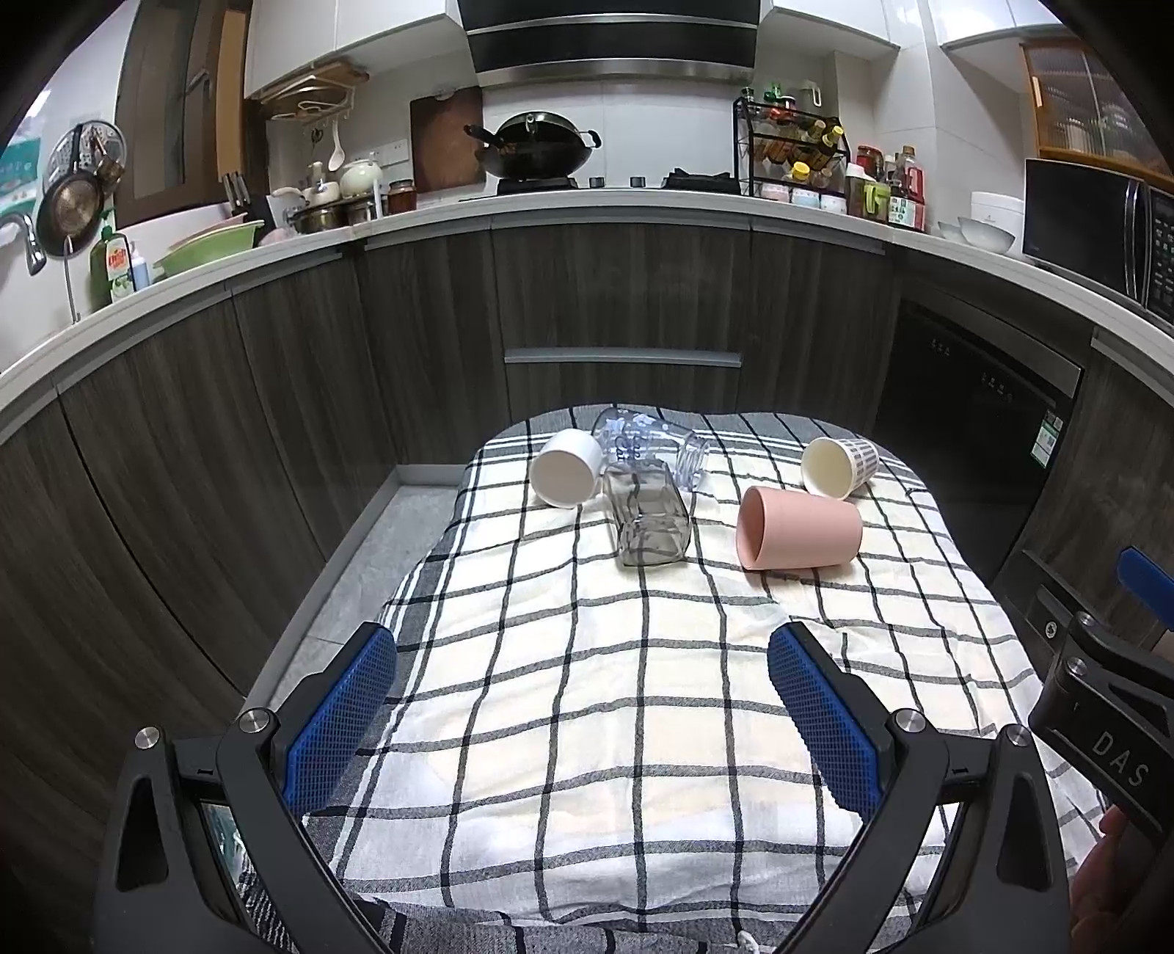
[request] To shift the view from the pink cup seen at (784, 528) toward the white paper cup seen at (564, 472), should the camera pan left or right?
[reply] Left.
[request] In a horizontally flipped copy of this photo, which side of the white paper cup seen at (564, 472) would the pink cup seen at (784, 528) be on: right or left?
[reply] Left.
